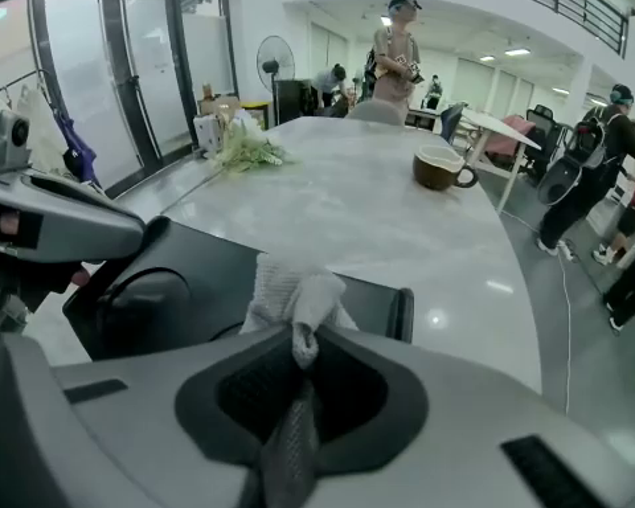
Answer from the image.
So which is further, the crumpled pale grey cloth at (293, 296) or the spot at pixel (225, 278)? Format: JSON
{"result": "spot at pixel (225, 278)"}
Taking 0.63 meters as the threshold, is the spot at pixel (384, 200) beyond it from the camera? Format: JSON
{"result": false}
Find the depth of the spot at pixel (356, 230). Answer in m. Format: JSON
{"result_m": 0.277}
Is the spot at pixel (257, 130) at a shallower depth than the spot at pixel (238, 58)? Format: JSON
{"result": true}
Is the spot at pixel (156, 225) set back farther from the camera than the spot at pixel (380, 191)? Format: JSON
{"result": false}
